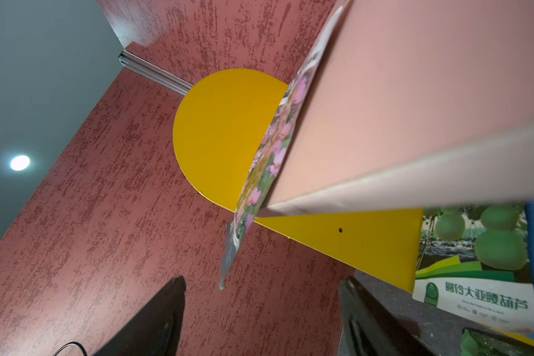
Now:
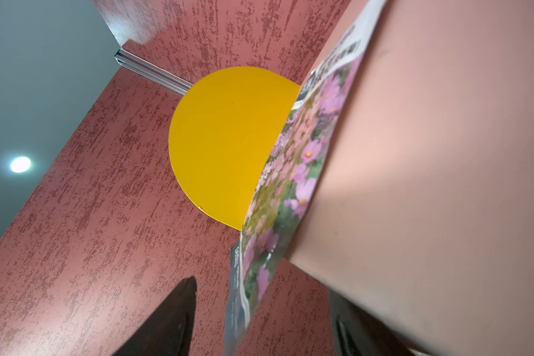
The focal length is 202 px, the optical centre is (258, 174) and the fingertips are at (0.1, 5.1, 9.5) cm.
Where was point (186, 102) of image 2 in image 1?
[187, 101]
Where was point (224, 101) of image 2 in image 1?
[222, 99]
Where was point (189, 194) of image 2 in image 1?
[192, 182]
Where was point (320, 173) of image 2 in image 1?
[288, 144]
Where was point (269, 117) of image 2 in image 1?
[260, 113]
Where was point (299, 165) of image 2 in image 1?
[277, 141]
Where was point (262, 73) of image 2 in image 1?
[257, 75]
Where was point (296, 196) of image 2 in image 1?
[274, 162]
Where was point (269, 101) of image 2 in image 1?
[262, 100]
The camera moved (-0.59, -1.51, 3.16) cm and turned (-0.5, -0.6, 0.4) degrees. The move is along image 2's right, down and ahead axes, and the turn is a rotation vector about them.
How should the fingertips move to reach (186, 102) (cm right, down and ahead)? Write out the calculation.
Same point in image 1: (187, 101)
Lens distortion: small
Without the rotation = (187, 101) rotated by (0.5, 0.6, -0.4) degrees = (189, 100)
Shift in x = 189 - 186 = 3 px, too small to triangulate
Estimated depth ≈ 24.8 cm
Right of the camera ≈ -8.9 cm
Down from the camera ≈ -8.2 cm
Offset = (right, down, depth) - fingertips = (-8.9, -8.2, 24.8) - (0.1, 5.1, 9.5) = (-9.0, -13.3, 15.3) cm
Between the fingers? no
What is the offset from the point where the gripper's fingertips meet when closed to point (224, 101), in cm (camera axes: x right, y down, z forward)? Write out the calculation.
Same point in image 1: (222, 99)
Lens distortion: small
Without the rotation = (222, 99) rotated by (0.5, 0.6, -0.4) degrees = (224, 97)
Shift in y = 97 - 101 = -4 px, too small to triangulate
Estimated depth ≈ 25.8 cm
Right of the camera ≈ -4.3 cm
Down from the camera ≈ -8.7 cm
Offset = (right, down, depth) - fingertips = (-4.3, -8.7, 25.8) - (0.1, 5.1, 9.5) = (-4.4, -13.8, 16.3) cm
Between the fingers? no
